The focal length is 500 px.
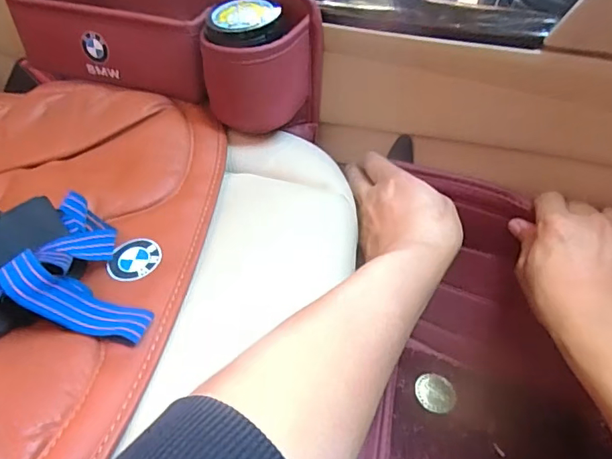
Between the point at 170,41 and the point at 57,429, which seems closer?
the point at 57,429

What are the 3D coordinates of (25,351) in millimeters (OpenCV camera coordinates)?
(-166, 72, 287)

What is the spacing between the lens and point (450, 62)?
44.9cm

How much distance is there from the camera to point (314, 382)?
0.223 m

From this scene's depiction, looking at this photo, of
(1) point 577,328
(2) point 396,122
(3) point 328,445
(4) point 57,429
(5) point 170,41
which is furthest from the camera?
(2) point 396,122

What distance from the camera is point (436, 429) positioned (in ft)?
1.595

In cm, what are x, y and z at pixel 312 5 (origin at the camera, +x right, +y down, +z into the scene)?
(0.5, -18.5, 41.5)

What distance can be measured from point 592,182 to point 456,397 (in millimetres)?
242

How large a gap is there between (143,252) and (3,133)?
23.0 centimetres

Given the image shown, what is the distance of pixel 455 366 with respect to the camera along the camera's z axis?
0.535 metres

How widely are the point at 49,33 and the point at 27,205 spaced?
239 millimetres

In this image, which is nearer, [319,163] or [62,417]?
[62,417]

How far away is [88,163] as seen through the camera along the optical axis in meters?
0.432

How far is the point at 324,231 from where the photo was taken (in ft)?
1.381

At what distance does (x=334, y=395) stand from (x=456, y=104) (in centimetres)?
32.0

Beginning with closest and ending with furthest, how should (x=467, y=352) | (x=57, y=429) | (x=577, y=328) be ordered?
(x=57, y=429)
(x=577, y=328)
(x=467, y=352)

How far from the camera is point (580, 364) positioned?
0.338m

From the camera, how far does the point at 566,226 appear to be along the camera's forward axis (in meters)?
0.393

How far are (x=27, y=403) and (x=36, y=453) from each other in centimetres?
2.9

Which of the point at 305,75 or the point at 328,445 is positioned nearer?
the point at 328,445

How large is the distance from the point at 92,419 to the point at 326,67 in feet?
1.205

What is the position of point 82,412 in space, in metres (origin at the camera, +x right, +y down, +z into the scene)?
(-0.122, 0.100, 0.266)

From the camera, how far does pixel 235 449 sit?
17.6 centimetres
